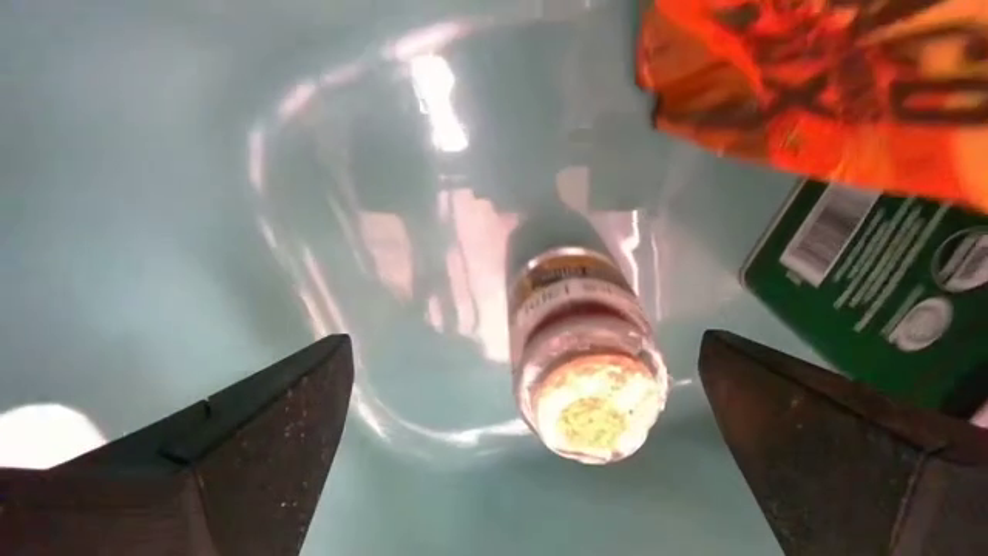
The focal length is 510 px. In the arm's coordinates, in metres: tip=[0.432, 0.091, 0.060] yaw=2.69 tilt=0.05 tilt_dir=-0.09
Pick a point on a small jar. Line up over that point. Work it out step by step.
Small jar: at (587, 363)
Going straight down, the gripper lands at: (536, 308)
Error right in the image ≈ 0.012 m
Error up in the image ≈ -0.004 m
Image right, in the arm's axes = (cos(yaw), sin(yaw)) = (cos(2.69), sin(2.69)) = (-0.900, 0.436)
Image up, in the arm's axes = (-sin(yaw), cos(yaw)) = (-0.436, -0.900)
Move = error right × image right + error up × image up = 0.012 × (-0.900, 0.436) + (-0.004) × (-0.436, -0.900) = (-0.009, 0.009) m
Target = tip + move = (0.432, 0.091) + (-0.009, 0.009) = (0.423, 0.100) m
Distance to move = √((-0.009)² + 0.009²) = 0.013 m
Lined up to begin with (within 0.02 m)? 0.013 < 0.02, so yes
